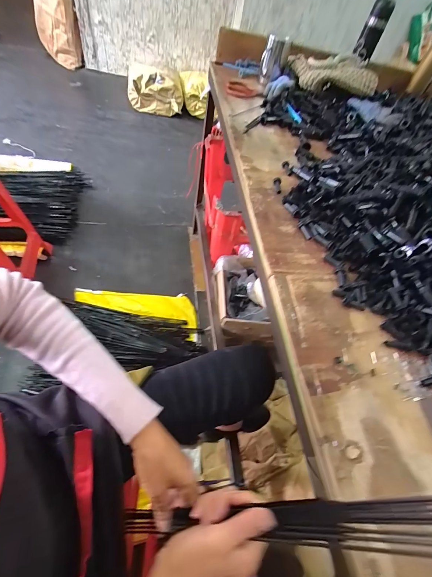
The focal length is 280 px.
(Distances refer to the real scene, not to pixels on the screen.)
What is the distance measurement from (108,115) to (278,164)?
1709 mm

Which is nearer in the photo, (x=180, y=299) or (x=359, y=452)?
(x=359, y=452)

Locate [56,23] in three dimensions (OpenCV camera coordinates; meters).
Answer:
(-1.053, -1.748, 1.982)

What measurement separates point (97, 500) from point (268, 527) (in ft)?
0.950

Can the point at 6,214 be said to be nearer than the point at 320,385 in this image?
No

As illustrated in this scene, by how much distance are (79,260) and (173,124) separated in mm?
1320

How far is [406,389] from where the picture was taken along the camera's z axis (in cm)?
39.0

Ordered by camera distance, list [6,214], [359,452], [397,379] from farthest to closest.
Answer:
[6,214]
[397,379]
[359,452]

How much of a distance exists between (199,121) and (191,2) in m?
0.859

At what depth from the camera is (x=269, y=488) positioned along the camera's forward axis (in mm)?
844

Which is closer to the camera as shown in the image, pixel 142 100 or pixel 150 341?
pixel 150 341

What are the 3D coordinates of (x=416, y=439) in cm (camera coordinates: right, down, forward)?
(26.6, 20.1, 35.0)

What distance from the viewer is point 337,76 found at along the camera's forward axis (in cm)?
80.7

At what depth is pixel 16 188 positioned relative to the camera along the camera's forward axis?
137.8cm

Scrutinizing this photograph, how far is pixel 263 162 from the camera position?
0.678 meters

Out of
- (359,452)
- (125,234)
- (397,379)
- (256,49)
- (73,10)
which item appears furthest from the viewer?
(73,10)

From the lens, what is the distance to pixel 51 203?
1.380 meters

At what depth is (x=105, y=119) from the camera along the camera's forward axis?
6.277 ft

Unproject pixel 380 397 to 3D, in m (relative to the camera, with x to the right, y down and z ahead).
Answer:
(0.234, 0.155, 0.379)

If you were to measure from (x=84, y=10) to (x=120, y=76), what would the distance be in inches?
14.83

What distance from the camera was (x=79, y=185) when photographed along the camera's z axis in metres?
1.509

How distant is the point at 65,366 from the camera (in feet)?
1.108

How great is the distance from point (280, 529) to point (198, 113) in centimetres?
239.4
